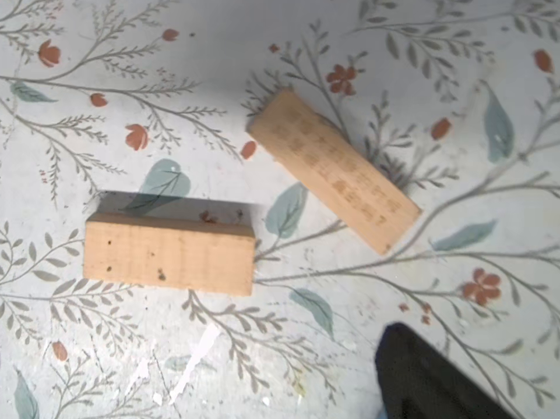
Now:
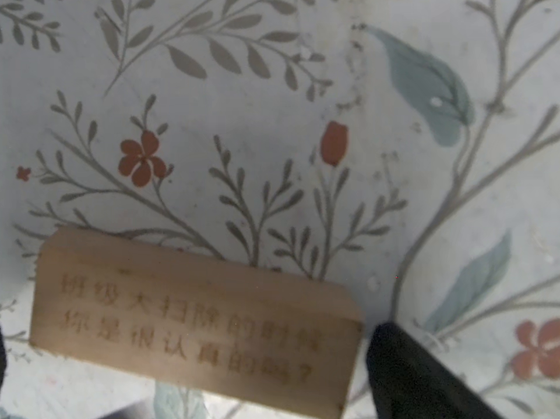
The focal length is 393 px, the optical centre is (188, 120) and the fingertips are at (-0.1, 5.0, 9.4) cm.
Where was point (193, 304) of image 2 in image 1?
[346, 157]
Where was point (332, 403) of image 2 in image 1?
[385, 243]
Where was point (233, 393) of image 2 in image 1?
[339, 213]
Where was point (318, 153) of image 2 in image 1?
[430, 129]
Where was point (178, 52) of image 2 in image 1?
[391, 38]
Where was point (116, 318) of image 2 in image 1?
[303, 142]
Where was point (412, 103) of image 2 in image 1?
[486, 132]
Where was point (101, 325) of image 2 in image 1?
[293, 142]
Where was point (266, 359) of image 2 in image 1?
[366, 204]
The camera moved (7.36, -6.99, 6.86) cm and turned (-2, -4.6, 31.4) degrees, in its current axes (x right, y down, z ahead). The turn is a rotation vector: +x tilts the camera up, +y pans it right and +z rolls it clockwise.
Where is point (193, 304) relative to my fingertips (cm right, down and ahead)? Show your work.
Same point in image 1: (346, 157)
Lens distortion: small
With the camera's turn undone = (346, 157) rotated by (2, 4.6, -31.4) degrees = (375, 45)
Parallax in y = 45 - 304 = -259 px
Pixels from centre = 45 - 120 = -75 px
Depth = (focal length * move down - pixels from centre * move ahead) / parallax = (393 * (-6.99) - (-75) * 6.86) / (-259) = (-2747.07 - (-514.5)) / (-259) = -2232.57 / (-259) = 8.6 cm
Right of the camera: about 0.1 cm
Down from the camera: about 3.8 cm
From the fingertips = (right, down, depth) - fingertips = (0.1, 3.8, 8.6) - (-0.1, 5.0, 9.4) = (0.2, -1.2, -0.8) cm
Between the fingers? maybe
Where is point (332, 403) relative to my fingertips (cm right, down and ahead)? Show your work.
Same point in image 1: (385, 243)
Lens distortion: small
With the camera's turn undone = (385, 243) rotated by (2, 4.6, -31.4) degrees = (458, 100)
Parallax in y = 100 - 403 = -303 px
Pixels from centre = 100 - 120 = -20 px
Depth = (focal length * move down - pixels from centre * move ahead) / parallax = (393 * (-6.99) - (-20) * 6.86) / (-303) = (-2747.07 - (-137.2)) / (-303) = -2609.87 / (-303) = 8.6 cm
Right of the camera: about 3.2 cm
Down from the camera: about 5.8 cm
From the fingertips = (right, down, depth) - fingertips = (3.2, 5.8, 8.6) - (-0.1, 5.0, 9.4) = (3.3, 0.8, -0.8) cm
Between the fingers? maybe
